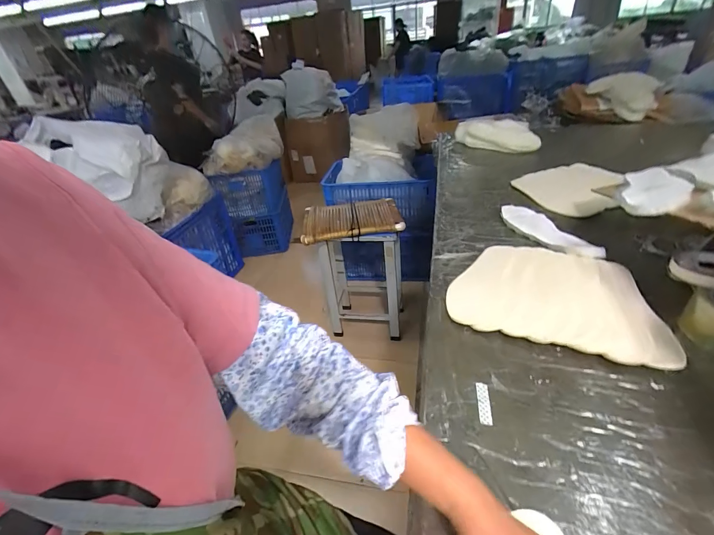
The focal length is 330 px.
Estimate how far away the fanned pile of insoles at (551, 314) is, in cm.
56.1
